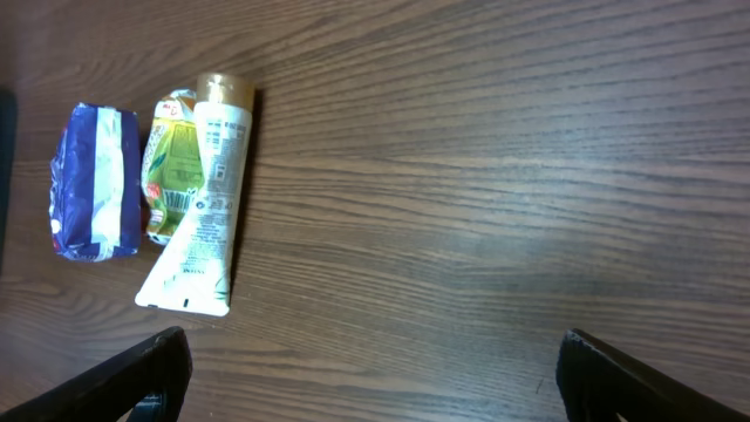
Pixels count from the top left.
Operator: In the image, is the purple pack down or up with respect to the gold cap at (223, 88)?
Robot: Down.
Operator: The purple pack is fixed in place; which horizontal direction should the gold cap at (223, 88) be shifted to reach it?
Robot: Left.
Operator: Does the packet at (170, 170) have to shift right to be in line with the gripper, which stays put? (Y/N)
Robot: Y.
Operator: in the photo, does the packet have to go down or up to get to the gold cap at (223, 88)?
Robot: Up.
